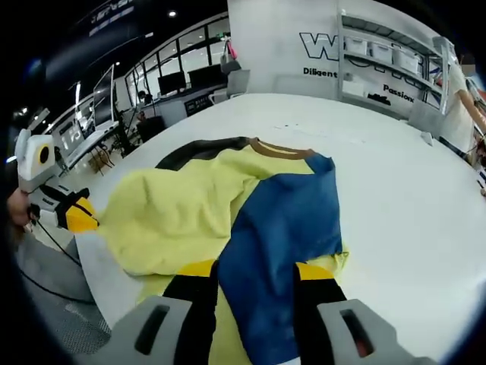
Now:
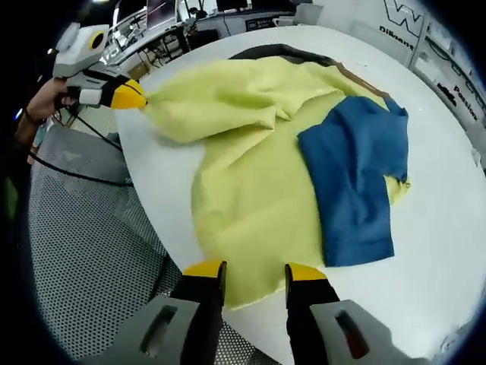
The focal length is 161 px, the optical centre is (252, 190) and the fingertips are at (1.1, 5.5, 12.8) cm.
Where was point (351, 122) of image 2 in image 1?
[258, 220]
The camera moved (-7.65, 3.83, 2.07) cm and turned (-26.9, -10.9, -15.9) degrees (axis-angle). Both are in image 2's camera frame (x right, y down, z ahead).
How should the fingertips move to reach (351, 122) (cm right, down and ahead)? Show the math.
Match in image 1: (258, 220)
Lens distortion: too large to triangulate
Depth ≈ 15.6 cm
Right of the camera ≈ 12.2 cm
Down from the camera ≈ -8.2 cm
From the fingertips = (right, down, depth) - fingertips = (12.2, -8.2, 15.6) - (1.1, 5.5, 12.8) = (11.1, -13.7, 2.8) cm
Between the fingers? no
